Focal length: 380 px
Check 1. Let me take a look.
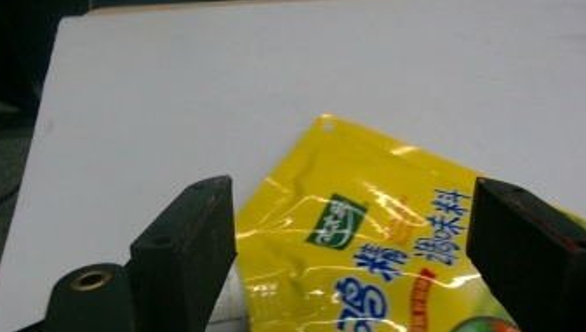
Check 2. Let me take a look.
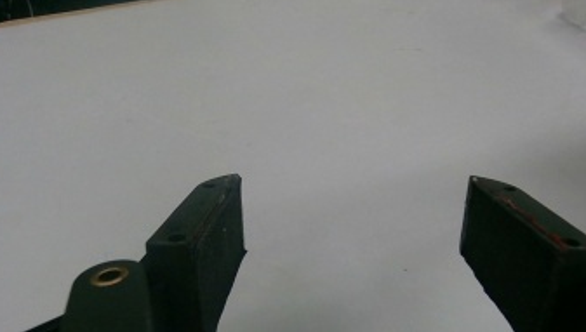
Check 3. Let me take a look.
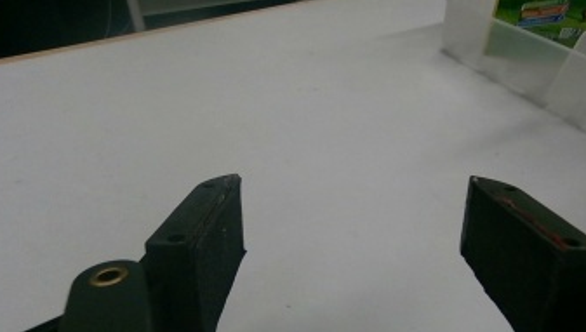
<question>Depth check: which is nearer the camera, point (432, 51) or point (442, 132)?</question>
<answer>Point (442, 132)</answer>
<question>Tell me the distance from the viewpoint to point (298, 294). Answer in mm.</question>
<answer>183 millimetres</answer>
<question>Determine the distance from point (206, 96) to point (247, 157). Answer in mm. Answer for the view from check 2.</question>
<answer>70 millimetres</answer>
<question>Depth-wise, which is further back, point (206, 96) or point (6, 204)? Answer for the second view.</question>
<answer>Point (206, 96)</answer>
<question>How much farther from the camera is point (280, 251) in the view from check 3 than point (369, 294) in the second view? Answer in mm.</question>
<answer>45 millimetres</answer>
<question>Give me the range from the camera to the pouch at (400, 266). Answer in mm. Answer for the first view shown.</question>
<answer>155 millimetres</answer>
